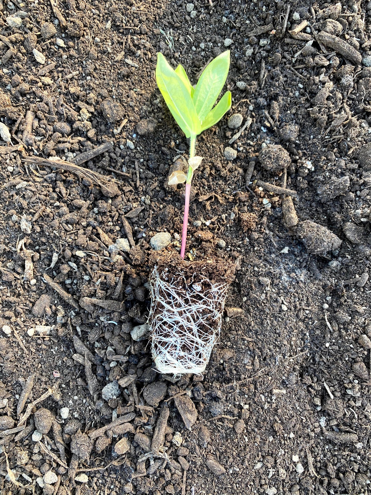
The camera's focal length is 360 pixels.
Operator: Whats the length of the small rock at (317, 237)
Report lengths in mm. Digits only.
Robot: 22
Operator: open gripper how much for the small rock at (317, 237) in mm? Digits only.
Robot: 13
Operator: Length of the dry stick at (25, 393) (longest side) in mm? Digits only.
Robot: 20
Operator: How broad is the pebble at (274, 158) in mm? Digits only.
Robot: 13
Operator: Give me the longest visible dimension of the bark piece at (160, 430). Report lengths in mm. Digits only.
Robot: 20
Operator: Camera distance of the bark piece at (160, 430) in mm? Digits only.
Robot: 156
